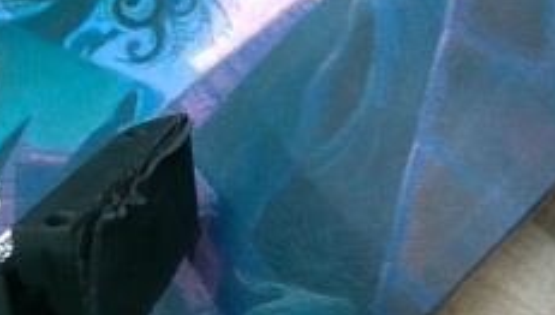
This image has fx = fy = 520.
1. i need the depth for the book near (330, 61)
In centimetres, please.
9.9 centimetres
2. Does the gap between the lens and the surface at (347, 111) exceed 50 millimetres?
yes
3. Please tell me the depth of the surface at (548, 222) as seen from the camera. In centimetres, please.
11.4 centimetres
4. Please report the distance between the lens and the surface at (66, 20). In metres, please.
0.133 metres
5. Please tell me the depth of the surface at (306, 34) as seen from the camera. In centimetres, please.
10.2 centimetres
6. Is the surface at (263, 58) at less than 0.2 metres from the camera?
yes
